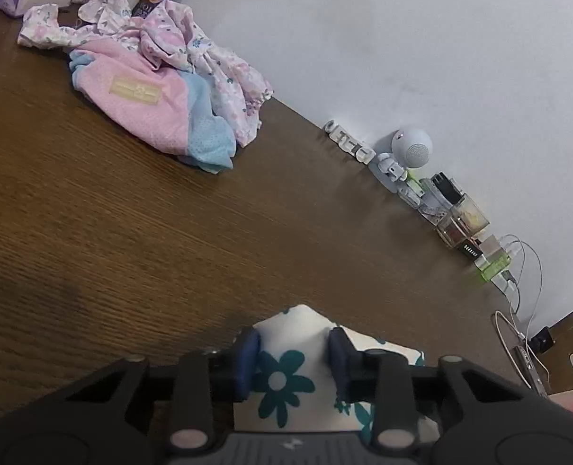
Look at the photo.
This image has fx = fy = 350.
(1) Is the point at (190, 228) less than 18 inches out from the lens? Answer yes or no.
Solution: Yes
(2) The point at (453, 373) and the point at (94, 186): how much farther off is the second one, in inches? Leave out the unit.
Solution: 4.7
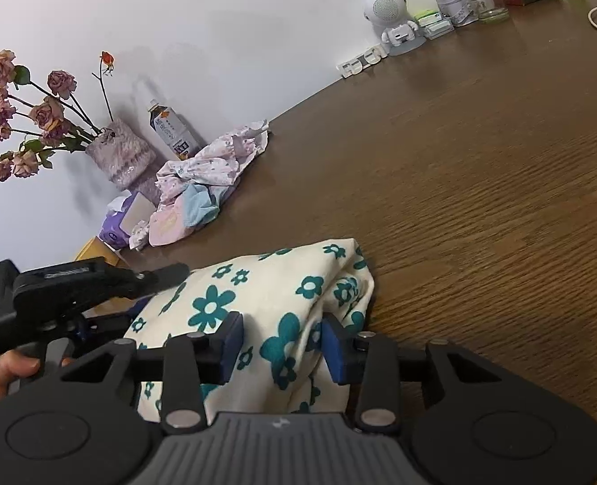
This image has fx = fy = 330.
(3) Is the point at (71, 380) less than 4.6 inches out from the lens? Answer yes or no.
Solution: Yes
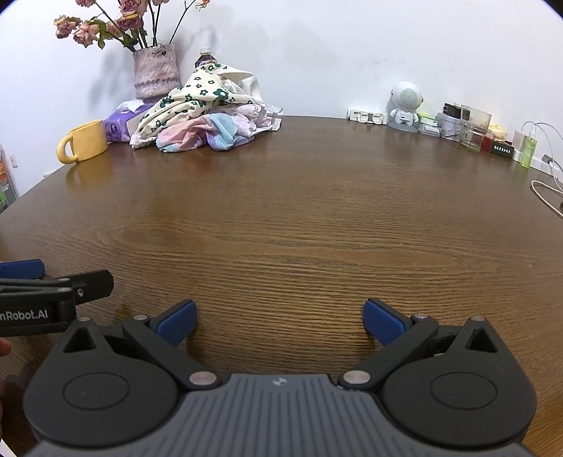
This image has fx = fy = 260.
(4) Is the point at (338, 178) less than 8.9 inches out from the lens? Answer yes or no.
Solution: No
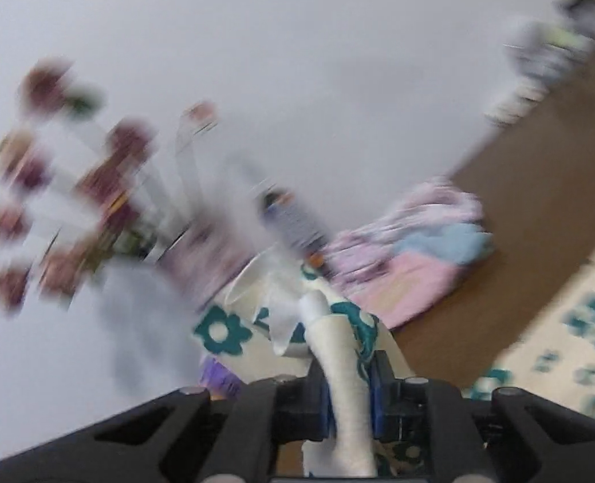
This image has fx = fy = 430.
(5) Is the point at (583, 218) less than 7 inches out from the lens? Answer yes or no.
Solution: No
